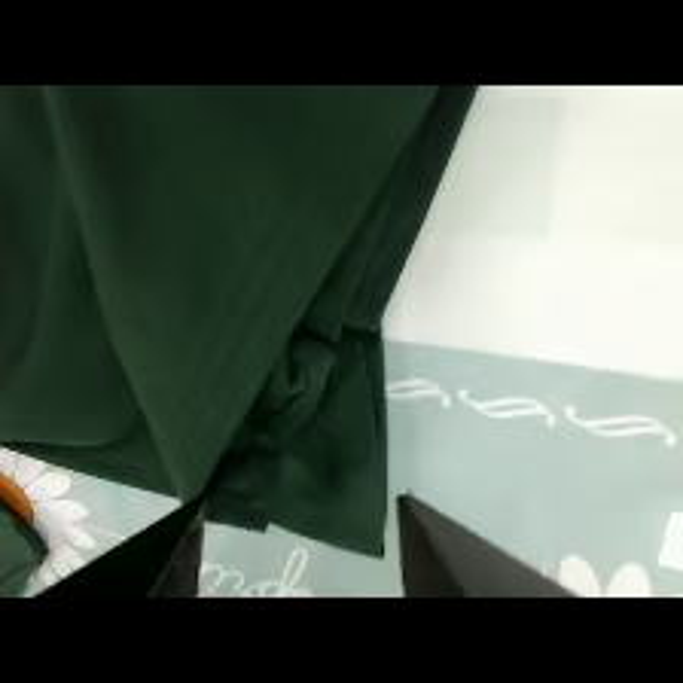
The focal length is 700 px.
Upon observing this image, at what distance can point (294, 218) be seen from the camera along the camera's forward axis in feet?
0.724

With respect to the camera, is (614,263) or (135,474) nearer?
(614,263)

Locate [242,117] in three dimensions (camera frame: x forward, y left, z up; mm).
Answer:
(211, 16, 79)

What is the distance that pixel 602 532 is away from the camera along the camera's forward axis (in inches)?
9.44

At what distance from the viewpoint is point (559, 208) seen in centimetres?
19.9

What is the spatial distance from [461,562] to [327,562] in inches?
6.27

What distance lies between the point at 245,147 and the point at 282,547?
17.3 centimetres

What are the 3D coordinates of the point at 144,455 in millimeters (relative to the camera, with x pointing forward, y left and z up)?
(314, 68, -34)

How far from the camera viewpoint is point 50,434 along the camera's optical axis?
31.9 cm

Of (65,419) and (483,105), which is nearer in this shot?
(483,105)

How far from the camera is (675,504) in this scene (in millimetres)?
224

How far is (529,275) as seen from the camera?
0.211 m

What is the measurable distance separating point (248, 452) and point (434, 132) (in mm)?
144

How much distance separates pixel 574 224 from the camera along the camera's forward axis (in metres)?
0.200

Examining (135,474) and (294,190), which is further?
(135,474)

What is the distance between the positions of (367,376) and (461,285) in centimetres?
4.8

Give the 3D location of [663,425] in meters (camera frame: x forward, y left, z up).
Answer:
(0.215, -0.112, -0.014)

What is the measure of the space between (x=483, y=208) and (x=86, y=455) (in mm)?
215

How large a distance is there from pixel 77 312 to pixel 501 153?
0.579 ft

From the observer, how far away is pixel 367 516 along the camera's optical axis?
0.276m

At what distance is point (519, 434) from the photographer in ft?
0.775
